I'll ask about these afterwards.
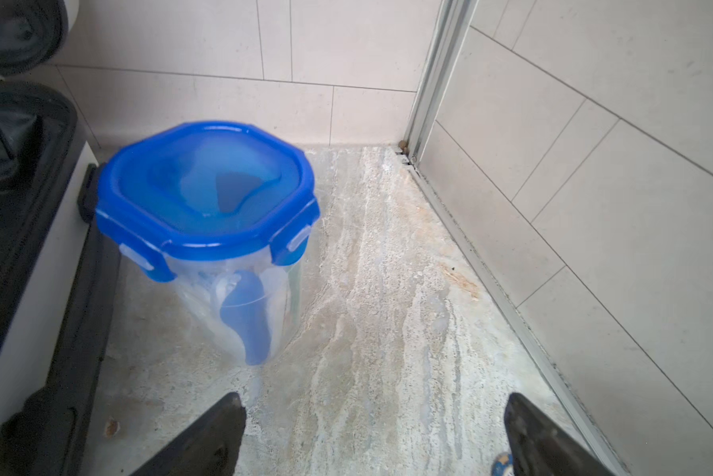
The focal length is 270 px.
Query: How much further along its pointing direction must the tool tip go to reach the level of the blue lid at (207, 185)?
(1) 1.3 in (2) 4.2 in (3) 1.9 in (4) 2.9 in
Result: 4
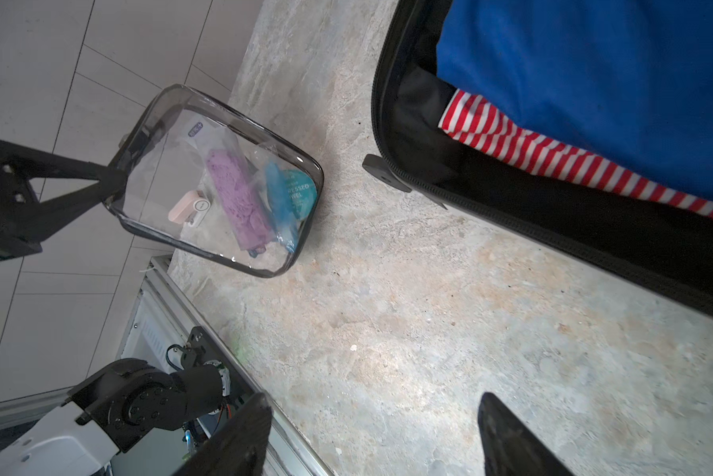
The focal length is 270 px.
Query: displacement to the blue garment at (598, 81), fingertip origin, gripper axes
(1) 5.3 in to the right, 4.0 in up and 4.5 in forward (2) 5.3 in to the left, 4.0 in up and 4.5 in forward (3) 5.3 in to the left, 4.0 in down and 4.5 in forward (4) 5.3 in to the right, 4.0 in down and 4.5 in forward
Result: 1
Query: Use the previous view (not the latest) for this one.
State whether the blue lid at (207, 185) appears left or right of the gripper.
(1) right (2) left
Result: 2
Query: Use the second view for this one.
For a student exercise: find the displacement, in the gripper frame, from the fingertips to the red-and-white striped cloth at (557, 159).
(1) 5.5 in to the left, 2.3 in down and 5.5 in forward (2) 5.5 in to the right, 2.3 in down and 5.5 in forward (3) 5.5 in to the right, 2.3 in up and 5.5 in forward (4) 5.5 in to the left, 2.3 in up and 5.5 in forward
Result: 3
